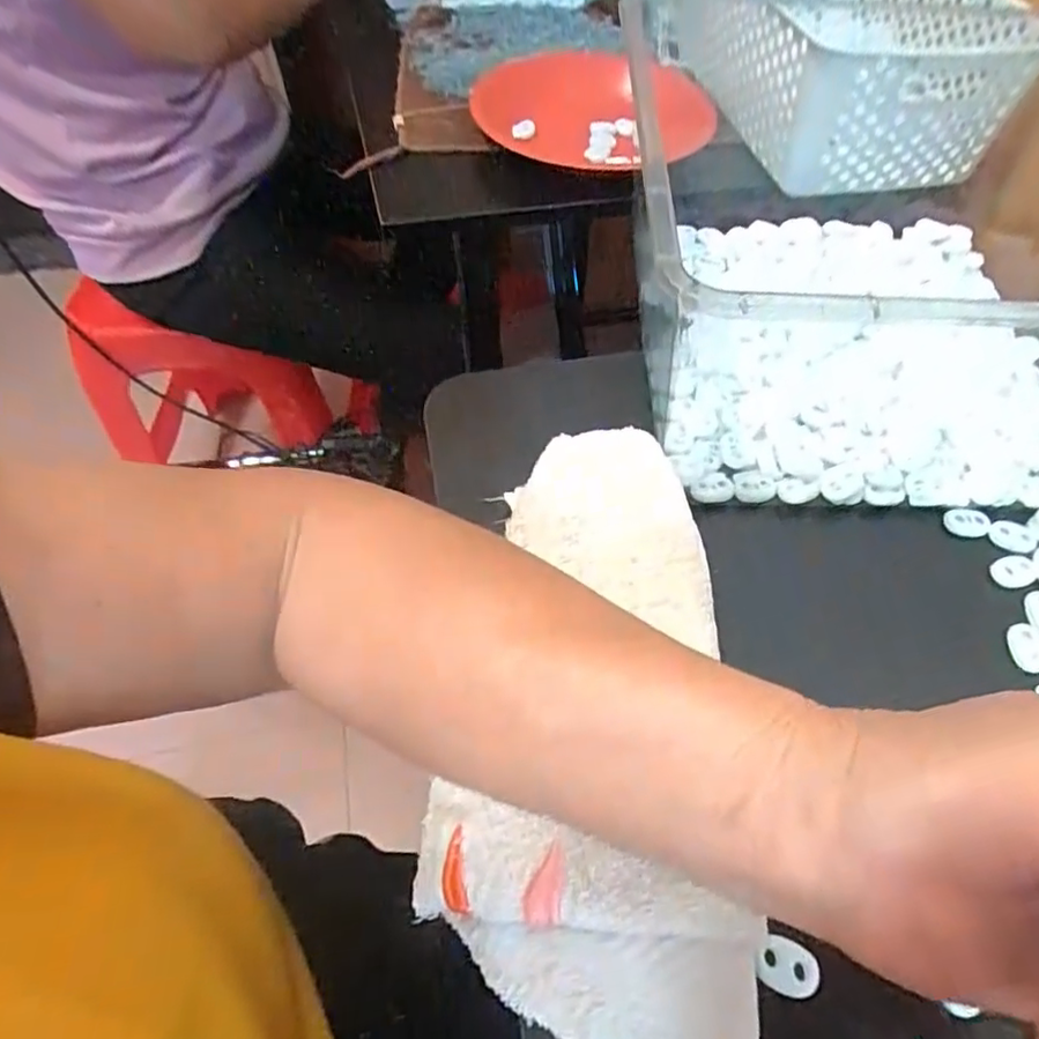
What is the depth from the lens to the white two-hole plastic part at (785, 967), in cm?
22.6
